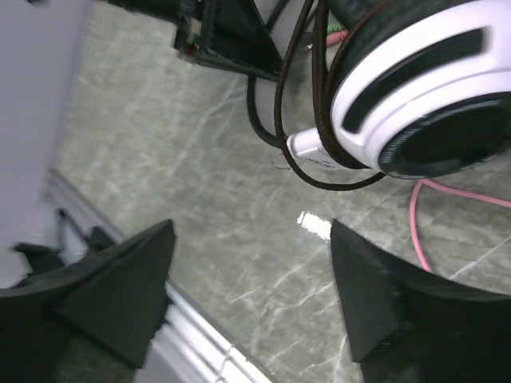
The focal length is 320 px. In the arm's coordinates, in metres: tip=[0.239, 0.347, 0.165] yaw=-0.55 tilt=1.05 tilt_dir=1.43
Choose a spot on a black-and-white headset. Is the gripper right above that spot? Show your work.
Black-and-white headset: pixel (412, 96)
Where the gripper would land: (358, 217)
Gap right in the image ≈ 0.070 m
Gap up in the image ≈ 0.055 m
Image right, in the arm's axes = (cos(yaw), sin(yaw)) = (cos(-0.55), sin(-0.55)) = (0.853, -0.523)
Image up, in the arm's axes = (-sin(yaw), cos(yaw)) = (0.523, 0.853)
Move = gap right × image right + gap up × image up = 0.070 × (0.853, -0.523) + 0.055 × (0.523, 0.853) = (0.088, 0.010) m
Goal = tip + move = (0.239, 0.347) + (0.088, 0.010) = (0.327, 0.357) m
Length of the move = √(0.088² + 0.010²) = 0.089 m
Lined up (within 0.02 m)? 0.089 ≥ 0.02, so no
